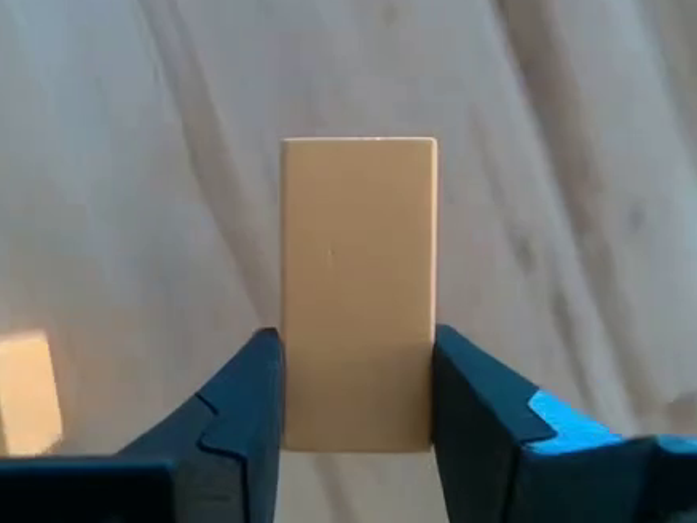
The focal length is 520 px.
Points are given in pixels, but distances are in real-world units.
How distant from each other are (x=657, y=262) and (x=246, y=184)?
0.129m

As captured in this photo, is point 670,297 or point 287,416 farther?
point 670,297

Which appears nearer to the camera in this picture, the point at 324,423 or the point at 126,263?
the point at 324,423

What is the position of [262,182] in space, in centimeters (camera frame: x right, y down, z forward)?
(-2.5, -2.3, 14.8)

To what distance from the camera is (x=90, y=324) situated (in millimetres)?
139

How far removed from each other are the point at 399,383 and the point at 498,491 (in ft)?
0.101

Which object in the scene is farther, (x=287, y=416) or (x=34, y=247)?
(x=34, y=247)

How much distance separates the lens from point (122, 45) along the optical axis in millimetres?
142

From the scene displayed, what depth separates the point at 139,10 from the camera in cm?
14.3

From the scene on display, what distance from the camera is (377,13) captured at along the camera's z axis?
0.509 feet

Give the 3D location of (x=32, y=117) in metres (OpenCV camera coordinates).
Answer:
(-0.089, -0.041, 0.137)

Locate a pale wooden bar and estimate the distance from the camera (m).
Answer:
(358,294), 0.097 m

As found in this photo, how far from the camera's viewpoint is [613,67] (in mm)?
168

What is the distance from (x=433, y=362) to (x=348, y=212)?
1.23 inches

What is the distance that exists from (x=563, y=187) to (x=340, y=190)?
9.5cm

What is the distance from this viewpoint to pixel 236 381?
7.8 cm

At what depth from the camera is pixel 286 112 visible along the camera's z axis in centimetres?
15.0

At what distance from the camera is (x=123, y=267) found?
141 mm
